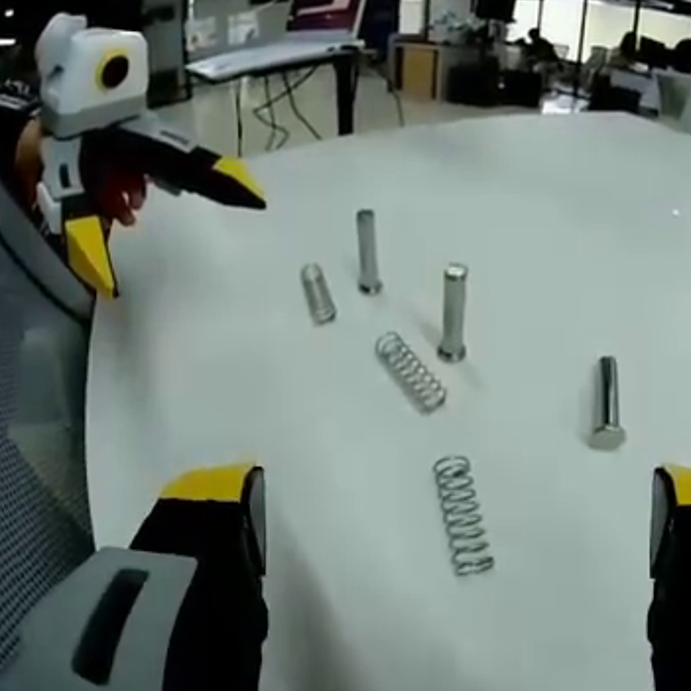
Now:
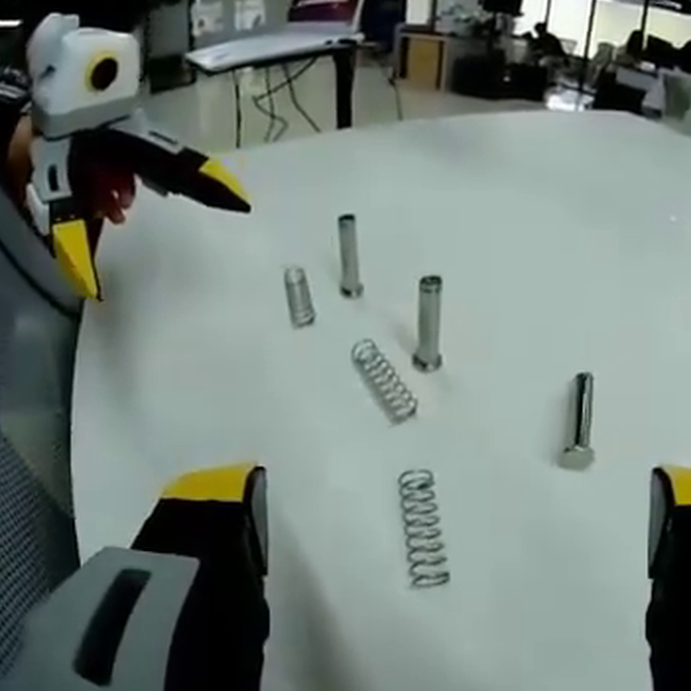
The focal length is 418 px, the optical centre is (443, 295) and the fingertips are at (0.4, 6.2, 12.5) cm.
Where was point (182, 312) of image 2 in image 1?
[196, 313]
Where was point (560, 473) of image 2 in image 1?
[590, 454]
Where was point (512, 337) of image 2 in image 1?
[533, 327]
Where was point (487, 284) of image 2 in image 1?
[503, 278]
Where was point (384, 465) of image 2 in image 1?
[414, 455]
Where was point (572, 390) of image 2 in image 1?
[597, 373]
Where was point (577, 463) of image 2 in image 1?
[608, 443]
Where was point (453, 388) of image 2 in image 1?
[479, 378]
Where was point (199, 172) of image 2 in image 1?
[213, 169]
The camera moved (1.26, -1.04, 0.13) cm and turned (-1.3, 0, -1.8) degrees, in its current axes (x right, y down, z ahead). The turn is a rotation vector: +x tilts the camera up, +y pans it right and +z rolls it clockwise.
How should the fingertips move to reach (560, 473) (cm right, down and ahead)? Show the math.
Same point in image 1: (590, 454)
Lens distortion: too large to triangulate
Depth: about 18.2 cm
Right of the camera: about 5.6 cm
Down from the camera: about 8.5 cm
Offset = (right, down, depth) - fingertips = (5.6, 8.5, 18.2) - (0.4, 6.2, 12.5) = (5.2, 2.3, 5.7) cm
Between the fingers? no
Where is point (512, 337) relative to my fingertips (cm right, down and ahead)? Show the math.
Same point in image 1: (533, 327)
Lens distortion: small
Without the rotation = (533, 327) rotated by (1.3, 0, 1.8) degrees = (532, 320)
Disparity in x = 532 - 512 = 20 px
Pixels from centre = 532 - 443 = 89 px
Depth = (focal length * move right - pixels from centre * move ahead) / disparity = (418 * 1.26 - 89 * 0.13) / 20 = (526.68 - 11.57) / 20 = 515.11 / 20 = 25.8 cm
Right of the camera = (x - centre x) * depth / focal length = (512 - 443) * 25.8 / 418 = 4.3 cm
Down from the camera = (y - centre y) * depth / focal length = (337 - 295) * 25.8 / 418 = 2.6 cm
Offset = (right, down, depth) - fingertips = (4.3, 2.6, 25.8) - (0.4, 6.2, 12.5) = (3.9, -3.6, 13.3) cm
Between the fingers? no
